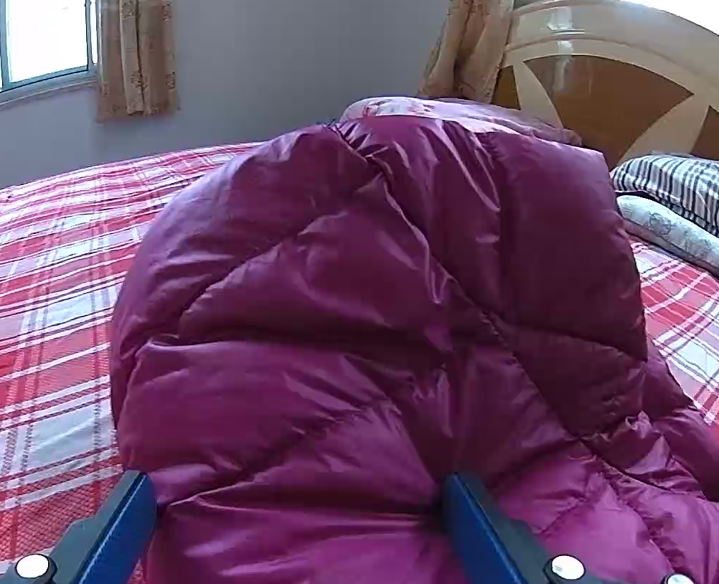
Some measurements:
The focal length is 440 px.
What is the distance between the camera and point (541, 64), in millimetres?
It's 1142 millimetres away.
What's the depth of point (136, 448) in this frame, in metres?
It's 0.109 metres away.
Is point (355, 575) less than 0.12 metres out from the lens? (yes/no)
Yes
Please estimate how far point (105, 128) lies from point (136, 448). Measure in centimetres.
About 204.9 centimetres.
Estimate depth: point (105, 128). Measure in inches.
Somewhere near 65.8 inches.
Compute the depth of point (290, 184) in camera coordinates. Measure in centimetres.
About 14.2 centimetres from the camera.
